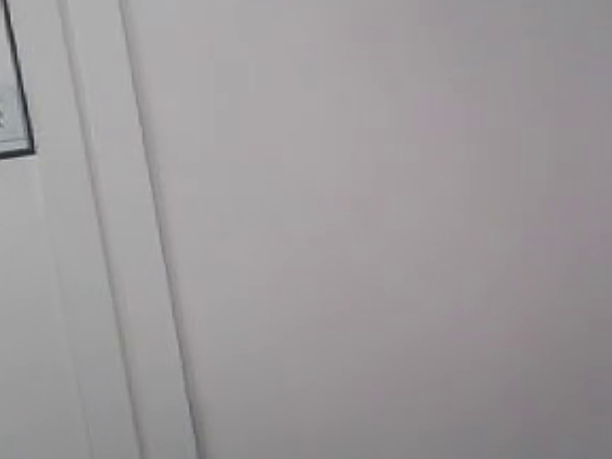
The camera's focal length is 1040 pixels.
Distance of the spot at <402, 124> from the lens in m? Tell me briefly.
The spot at <402, 124> appears at a camera distance of 0.900 meters.
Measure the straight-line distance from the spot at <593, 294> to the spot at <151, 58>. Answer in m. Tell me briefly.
The 3D distance between the spot at <593, 294> and the spot at <151, 58> comes to 0.430 meters.
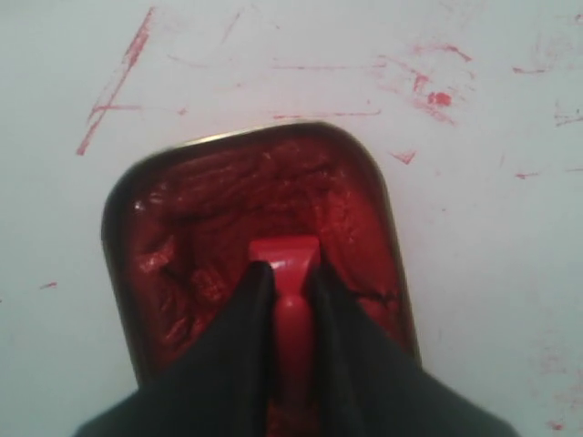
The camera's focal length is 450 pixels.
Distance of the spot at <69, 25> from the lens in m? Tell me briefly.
The spot at <69, 25> appears at a camera distance of 0.145 meters.
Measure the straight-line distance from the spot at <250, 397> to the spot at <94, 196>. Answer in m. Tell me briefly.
The 3D distance between the spot at <250, 397> and the spot at <94, 196> comes to 0.103 meters.
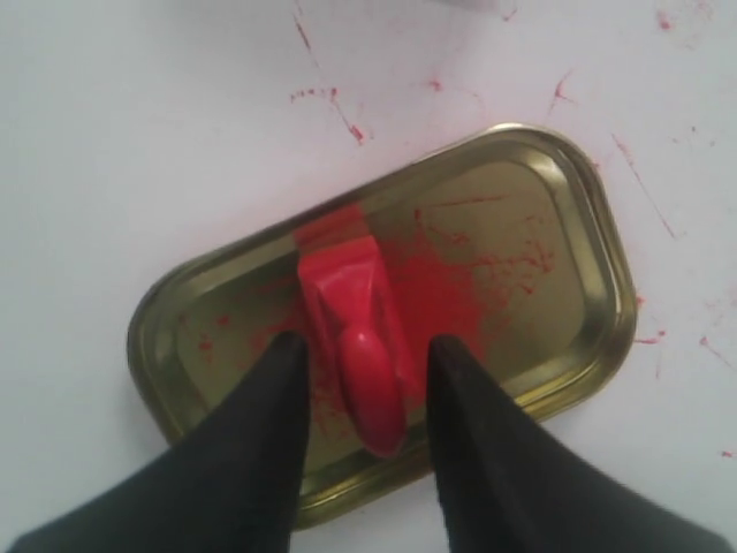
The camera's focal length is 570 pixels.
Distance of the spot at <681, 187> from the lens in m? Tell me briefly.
The spot at <681, 187> appears at a camera distance of 0.174 meters.
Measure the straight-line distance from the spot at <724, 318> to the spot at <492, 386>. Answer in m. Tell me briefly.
The 3D distance between the spot at <724, 318> and the spot at <492, 386> comes to 0.125 meters.
